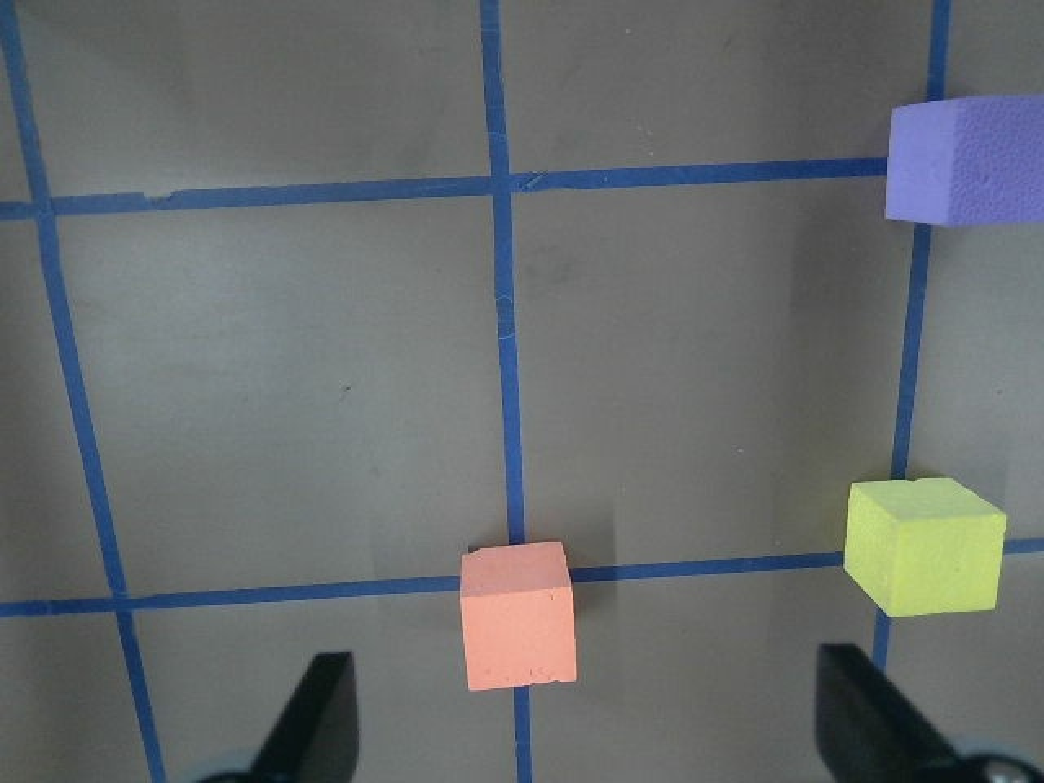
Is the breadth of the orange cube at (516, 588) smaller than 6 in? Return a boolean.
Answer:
True
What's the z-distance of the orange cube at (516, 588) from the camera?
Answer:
16.2 in.
